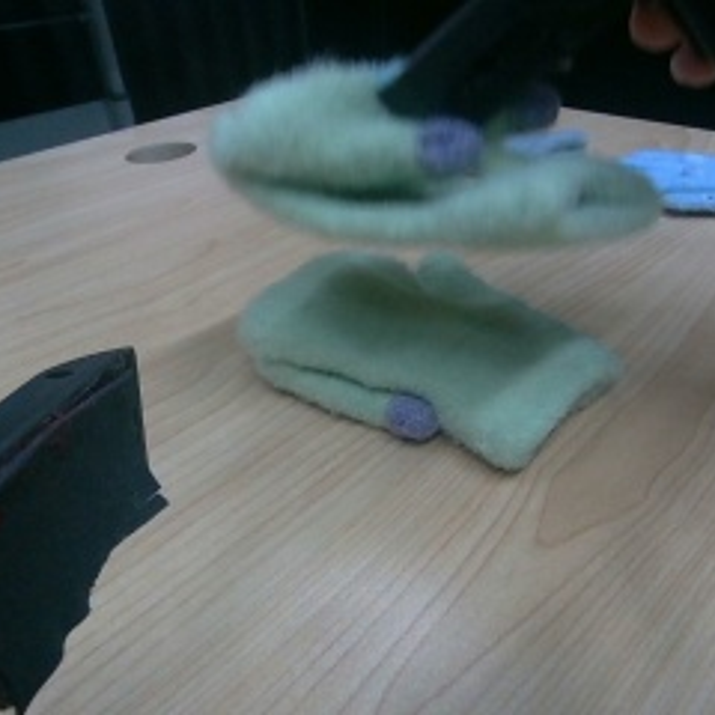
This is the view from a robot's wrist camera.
Side to side, the width of the green mitten at x=400, y=347 is about 11.1 centimetres.
The depth of the green mitten at x=400, y=347 is 20.4 centimetres.
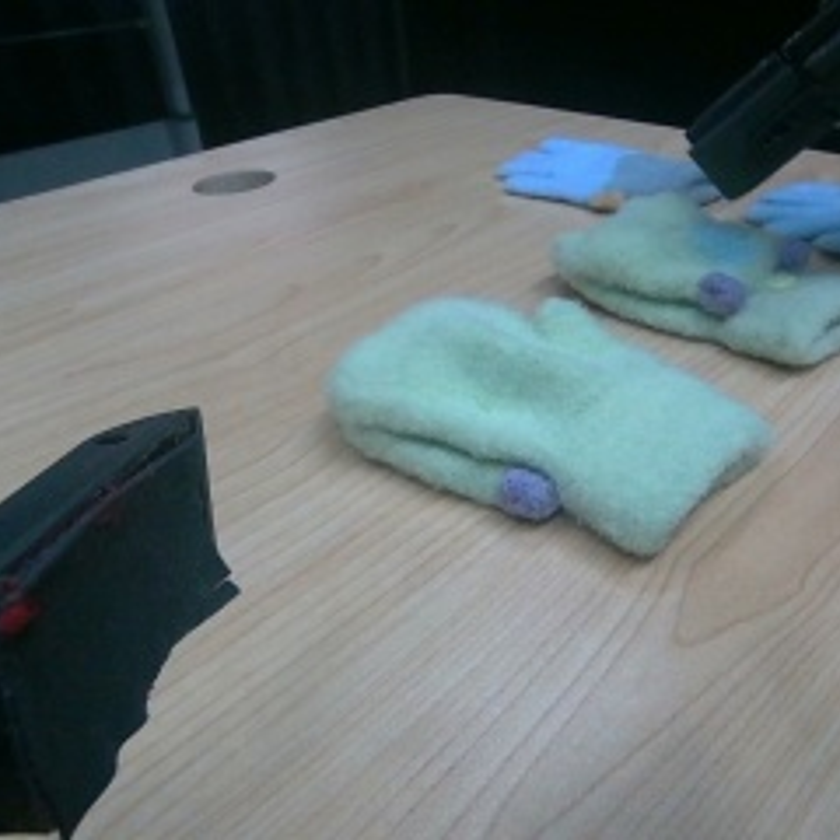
The depth of the green mitten at x=512, y=407 is 20.9 centimetres.
